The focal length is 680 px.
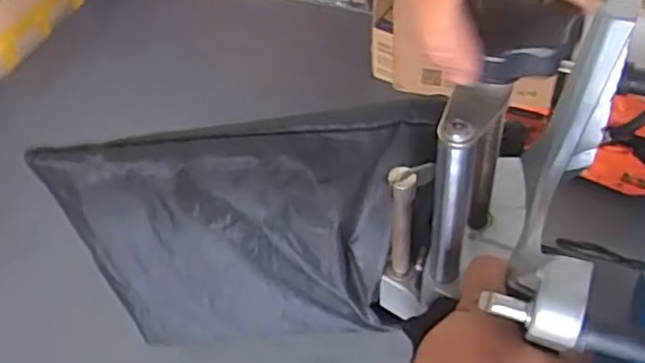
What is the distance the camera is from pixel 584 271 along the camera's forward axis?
302mm

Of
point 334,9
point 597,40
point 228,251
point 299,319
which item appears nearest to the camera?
point 597,40

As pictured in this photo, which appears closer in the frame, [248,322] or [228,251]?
[228,251]

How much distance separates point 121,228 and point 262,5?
1593mm

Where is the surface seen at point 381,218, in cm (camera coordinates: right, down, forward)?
(4.3, 2.7, 50.3)

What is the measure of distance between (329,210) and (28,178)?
4.740 ft

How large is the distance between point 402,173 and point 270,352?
123.3 cm

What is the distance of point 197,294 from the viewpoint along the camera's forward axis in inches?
22.85

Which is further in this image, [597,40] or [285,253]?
[285,253]

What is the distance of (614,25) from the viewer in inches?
16.00

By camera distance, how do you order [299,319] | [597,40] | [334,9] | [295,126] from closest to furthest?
[597,40]
[295,126]
[299,319]
[334,9]

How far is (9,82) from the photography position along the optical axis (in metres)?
1.86

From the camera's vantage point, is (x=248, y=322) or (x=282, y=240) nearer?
(x=282, y=240)

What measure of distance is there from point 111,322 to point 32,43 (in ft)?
2.75

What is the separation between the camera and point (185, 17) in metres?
2.06

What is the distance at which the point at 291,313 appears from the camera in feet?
1.95

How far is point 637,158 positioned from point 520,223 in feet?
3.32

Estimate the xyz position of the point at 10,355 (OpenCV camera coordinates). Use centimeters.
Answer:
(-72.3, 40.2, 158.0)

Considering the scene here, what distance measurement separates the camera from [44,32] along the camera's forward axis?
6.366 ft

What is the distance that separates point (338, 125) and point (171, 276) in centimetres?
19.9

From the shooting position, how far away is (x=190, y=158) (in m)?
0.46

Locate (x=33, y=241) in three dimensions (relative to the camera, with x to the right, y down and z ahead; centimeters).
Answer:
(-70.9, 14.8, 166.9)

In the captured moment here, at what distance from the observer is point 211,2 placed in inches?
80.99
